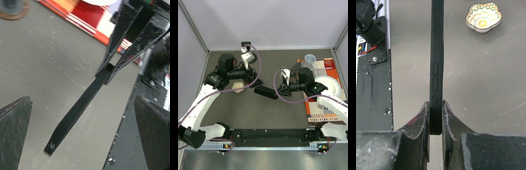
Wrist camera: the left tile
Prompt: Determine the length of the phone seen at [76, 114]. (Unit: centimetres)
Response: around 14 centimeters

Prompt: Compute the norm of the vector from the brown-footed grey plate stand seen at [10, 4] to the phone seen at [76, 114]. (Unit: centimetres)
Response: About 40 centimeters.

